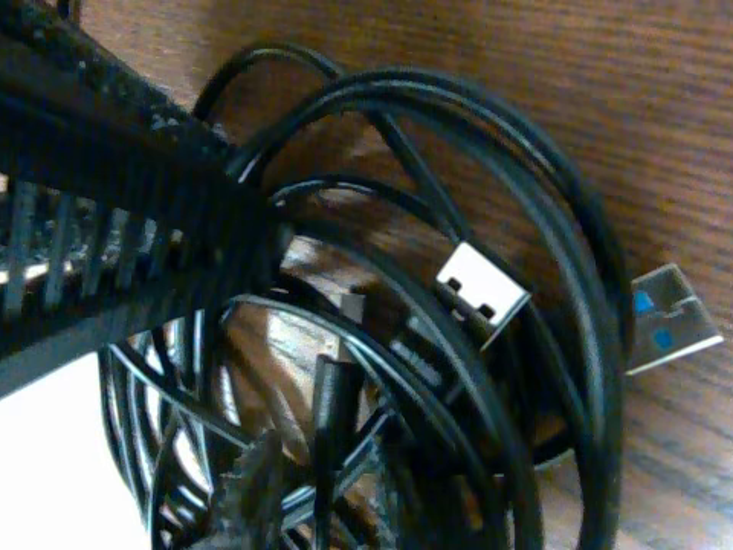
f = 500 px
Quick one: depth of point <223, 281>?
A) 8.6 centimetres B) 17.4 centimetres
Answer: A) 8.6 centimetres
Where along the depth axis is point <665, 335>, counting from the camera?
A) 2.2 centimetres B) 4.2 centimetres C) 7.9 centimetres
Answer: C) 7.9 centimetres
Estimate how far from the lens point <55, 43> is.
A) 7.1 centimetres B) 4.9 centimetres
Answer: A) 7.1 centimetres
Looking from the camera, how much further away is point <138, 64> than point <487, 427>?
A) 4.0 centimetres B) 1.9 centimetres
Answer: A) 4.0 centimetres
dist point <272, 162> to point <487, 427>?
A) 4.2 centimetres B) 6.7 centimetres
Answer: B) 6.7 centimetres
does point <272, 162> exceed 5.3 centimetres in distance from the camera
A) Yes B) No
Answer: A) Yes
